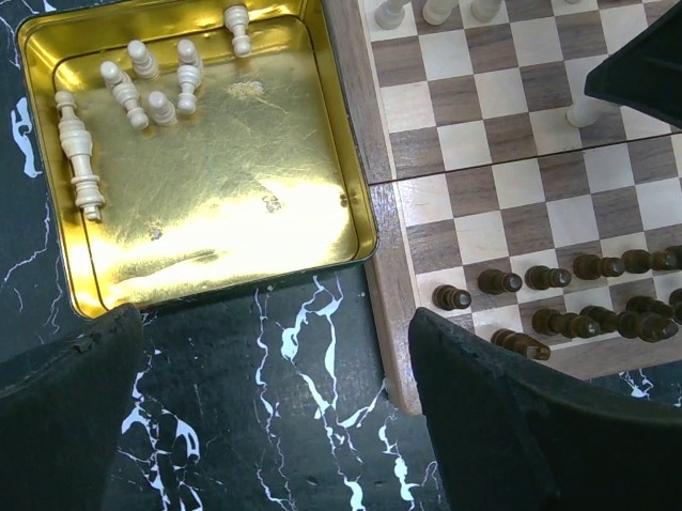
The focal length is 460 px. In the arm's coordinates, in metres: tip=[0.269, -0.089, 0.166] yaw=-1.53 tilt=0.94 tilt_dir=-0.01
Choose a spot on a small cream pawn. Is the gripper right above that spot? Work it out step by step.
Small cream pawn: at (143, 59)
Spot straight below the gripper: (260, 301)
Error right in the picture ≈ -0.072 m
Error up in the picture ≈ 0.145 m
Picture right, in the arm's axes = (cos(yaw), sin(yaw)) = (cos(-1.53), sin(-1.53)) = (0.041, -0.999)
Picture up, in the arm's axes = (-sin(yaw), cos(yaw)) = (0.999, 0.041)
Move = error right × picture right + error up × picture up = -0.072 × (0.041, -0.999) + 0.145 × (0.999, 0.041) = (0.142, 0.078) m
Goal = tip + move = (0.269, -0.089) + (0.142, 0.078) = (0.411, -0.011) m
Distance to move = √(0.142² + 0.078²) = 0.162 m
Lined up (within 0.02 m)? 0.162 ≥ 0.02, so no
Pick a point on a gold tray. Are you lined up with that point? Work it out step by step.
Gold tray: at (237, 207)
Spot straight below the gripper: (260, 301)
Error right in the picture ≈ -0.016 m
Error up in the picture ≈ 0.060 m
Picture right, in the arm's axes = (cos(yaw), sin(yaw)) = (cos(-1.53), sin(-1.53)) = (0.041, -0.999)
Picture up, in the arm's axes = (-sin(yaw), cos(yaw)) = (0.999, 0.041)
Move = error right × picture right + error up × picture up = -0.016 × (0.041, -0.999) + 0.060 × (0.999, 0.041) = (0.059, 0.018) m
Goal = tip + move = (0.269, -0.089) + (0.059, 0.018) = (0.328, -0.071) m
Distance to move = √(0.059² + 0.018²) = 0.062 m
Lined up (within 0.02 m)? 0.062 ≥ 0.02, so no
